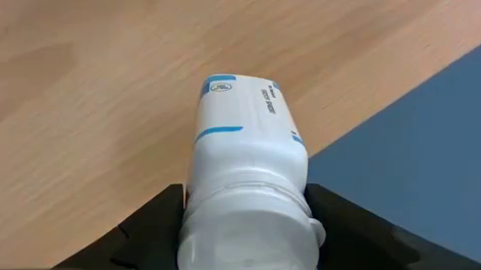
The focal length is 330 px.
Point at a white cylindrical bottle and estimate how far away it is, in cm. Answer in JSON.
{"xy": [251, 233], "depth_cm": 8.7}
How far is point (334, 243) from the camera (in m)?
0.084
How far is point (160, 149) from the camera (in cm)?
19.2
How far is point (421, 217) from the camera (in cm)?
34.5
